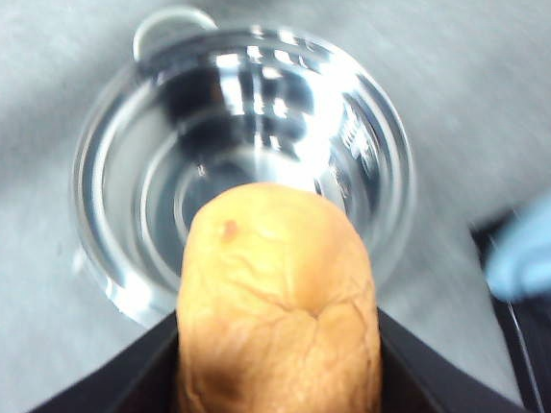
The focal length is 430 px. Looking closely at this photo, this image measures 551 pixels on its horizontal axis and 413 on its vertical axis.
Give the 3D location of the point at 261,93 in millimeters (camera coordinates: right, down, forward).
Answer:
(-12, -91, 350)

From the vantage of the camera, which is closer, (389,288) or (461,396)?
(461,396)

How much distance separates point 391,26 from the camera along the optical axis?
1.596 ft

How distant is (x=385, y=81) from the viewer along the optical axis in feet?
1.54

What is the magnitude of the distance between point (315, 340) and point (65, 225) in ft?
1.30

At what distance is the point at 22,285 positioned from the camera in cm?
40.9

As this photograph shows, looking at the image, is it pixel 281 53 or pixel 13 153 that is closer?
pixel 281 53

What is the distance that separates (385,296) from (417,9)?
32.1cm

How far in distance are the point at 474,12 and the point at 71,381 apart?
0.56 m

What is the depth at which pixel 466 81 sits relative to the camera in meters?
0.47

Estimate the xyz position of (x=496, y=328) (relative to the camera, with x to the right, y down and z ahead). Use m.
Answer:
(0.207, 0.115, 0.408)

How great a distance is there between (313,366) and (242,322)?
0.02 metres

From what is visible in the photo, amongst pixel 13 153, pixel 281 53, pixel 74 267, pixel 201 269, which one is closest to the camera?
pixel 201 269

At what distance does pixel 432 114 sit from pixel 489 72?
0.08 metres

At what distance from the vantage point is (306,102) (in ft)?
1.12

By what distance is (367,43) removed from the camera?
48.0 cm

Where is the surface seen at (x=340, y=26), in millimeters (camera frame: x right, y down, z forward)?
(72, -199, 485)

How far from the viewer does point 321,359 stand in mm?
87

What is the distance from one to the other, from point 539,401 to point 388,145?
0.27 m

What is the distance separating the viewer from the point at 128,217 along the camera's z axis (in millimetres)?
335

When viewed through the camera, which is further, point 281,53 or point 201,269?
point 281,53

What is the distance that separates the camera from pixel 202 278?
9.9 centimetres

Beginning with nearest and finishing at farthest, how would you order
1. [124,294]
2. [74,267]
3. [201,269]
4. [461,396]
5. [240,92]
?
[461,396]
[201,269]
[124,294]
[240,92]
[74,267]
